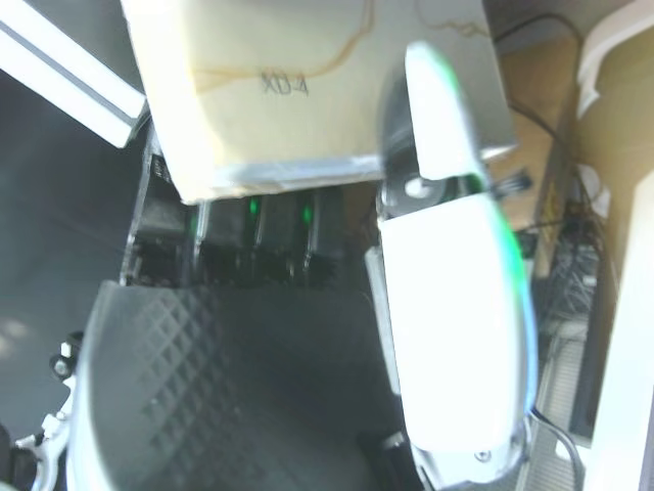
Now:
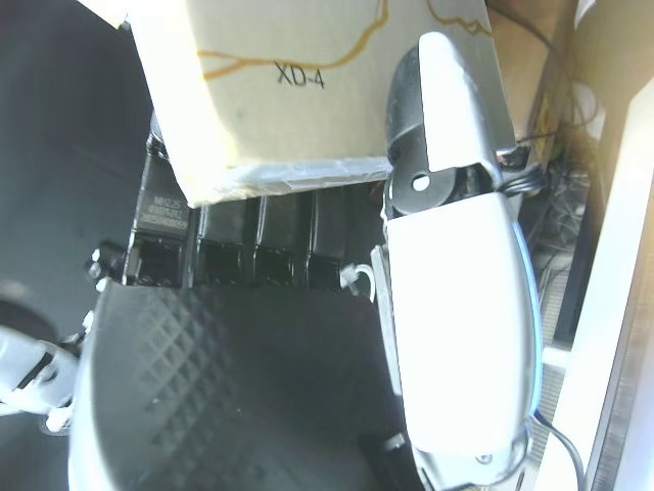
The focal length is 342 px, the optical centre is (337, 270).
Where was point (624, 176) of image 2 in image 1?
[636, 262]
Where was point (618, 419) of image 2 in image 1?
out of view
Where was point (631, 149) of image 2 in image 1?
[641, 235]
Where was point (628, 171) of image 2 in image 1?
[640, 257]
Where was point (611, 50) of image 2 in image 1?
[614, 139]
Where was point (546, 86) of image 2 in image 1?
[552, 173]
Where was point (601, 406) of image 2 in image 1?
out of view
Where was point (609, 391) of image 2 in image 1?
out of view
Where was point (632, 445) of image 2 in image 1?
out of view
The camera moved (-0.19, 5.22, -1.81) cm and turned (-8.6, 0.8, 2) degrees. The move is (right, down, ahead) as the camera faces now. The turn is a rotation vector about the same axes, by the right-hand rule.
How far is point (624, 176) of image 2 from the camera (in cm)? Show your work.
Match in image 1: (636, 262)
Lens distortion: too large to triangulate
Estimated depth ≈ 62.7 cm
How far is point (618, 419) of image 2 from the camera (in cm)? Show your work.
Match in image 1: out of view, so can't triangulate
Estimated depth ≈ 48.8 cm
